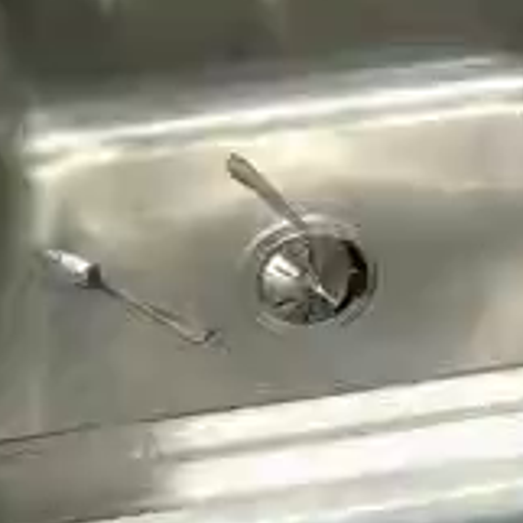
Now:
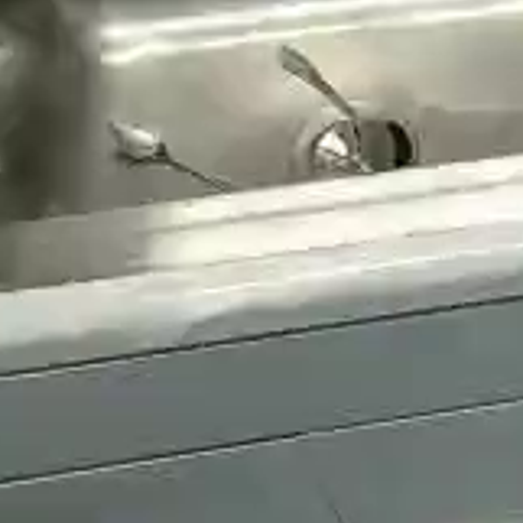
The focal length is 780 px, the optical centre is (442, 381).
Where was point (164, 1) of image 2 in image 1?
[94, 106]
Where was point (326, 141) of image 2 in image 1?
[275, 263]
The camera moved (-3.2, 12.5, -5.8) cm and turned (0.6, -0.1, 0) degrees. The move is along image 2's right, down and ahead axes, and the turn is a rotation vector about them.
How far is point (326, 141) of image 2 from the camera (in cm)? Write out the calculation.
Same point in image 1: (275, 263)
Lens distortion: small
Without the rotation = (275, 263) rotated by (-0.6, 0.1, 0) degrees = (277, 271)
Shift in y = 271 - 141 = 130 px
Pixels from centre = 271 - 381 = -110 px
Depth = (focal length * move down - pixels from centre * move ahead) / shift = (780 * 12.5 - (-110) * (-5.8)) / 130 = (9750 - 638) / 130 = 9112 / 130 = 70.1 cm
